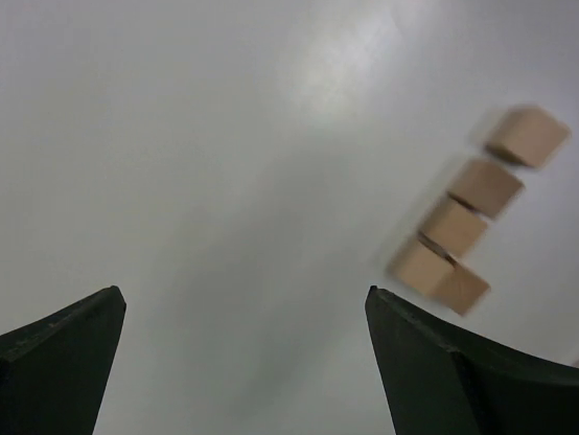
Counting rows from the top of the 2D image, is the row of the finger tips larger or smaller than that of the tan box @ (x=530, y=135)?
larger

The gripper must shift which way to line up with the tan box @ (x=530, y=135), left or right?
right

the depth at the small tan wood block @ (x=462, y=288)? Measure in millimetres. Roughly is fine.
roughly 279 mm

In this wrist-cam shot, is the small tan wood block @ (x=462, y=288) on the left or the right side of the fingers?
right

